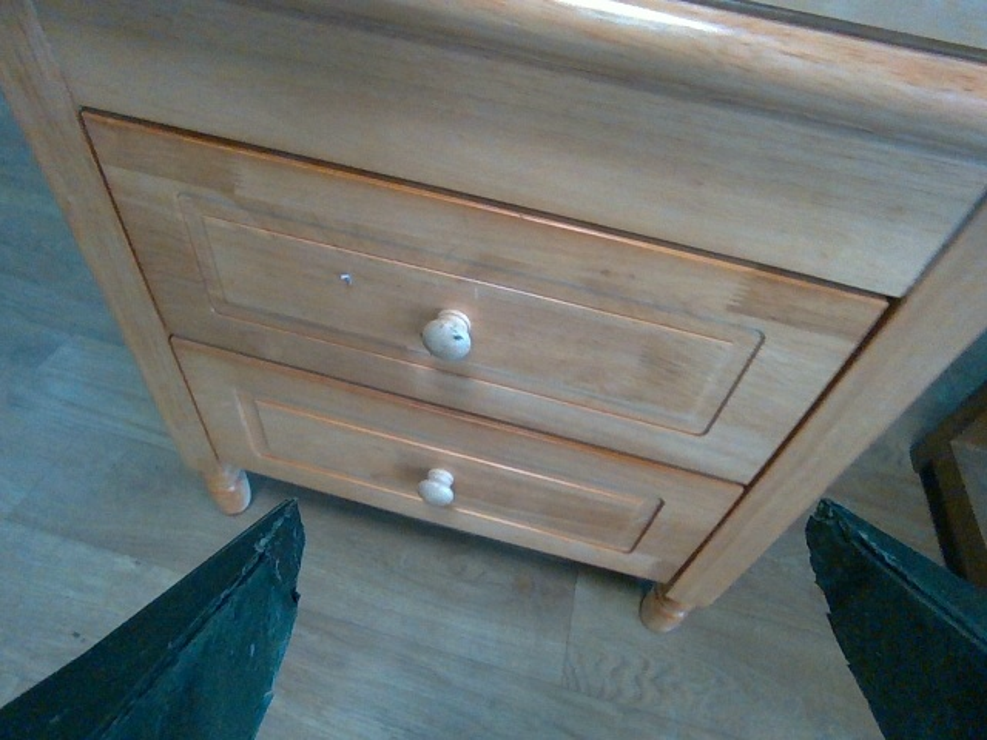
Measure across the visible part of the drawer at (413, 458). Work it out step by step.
Physical size: about 37.0 cm
Edge pixels: (196, 402), (703, 534)
Size in pixels = sqrt((703 - 196)^2 + (534 - 402)^2) = 524 px
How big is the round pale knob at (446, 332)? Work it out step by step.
Physical size: about 2.5 cm
Edge pixels: (446, 310), (446, 359)
Size in pixels = 359 - 310 = 49 px
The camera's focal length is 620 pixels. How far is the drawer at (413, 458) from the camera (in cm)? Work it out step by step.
Depth = focal length * physical size / size in pixels = 620 * 37.0 / 524 = 43.8 cm
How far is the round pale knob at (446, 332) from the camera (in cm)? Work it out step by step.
Depth = focal length * physical size / size in pixels = 620 * 2.5 / 49 = 31.6 cm
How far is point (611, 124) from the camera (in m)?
0.23
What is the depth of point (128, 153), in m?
0.29
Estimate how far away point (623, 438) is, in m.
0.36
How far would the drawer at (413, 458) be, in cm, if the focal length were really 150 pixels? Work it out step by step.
Depth = focal length * physical size / size in pixels = 150 * 37.0 / 524 = 10.6 cm
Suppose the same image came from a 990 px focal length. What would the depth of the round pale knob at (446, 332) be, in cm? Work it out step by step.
Depth = focal length * physical size / size in pixels = 990 * 2.5 / 49 = 50.5 cm
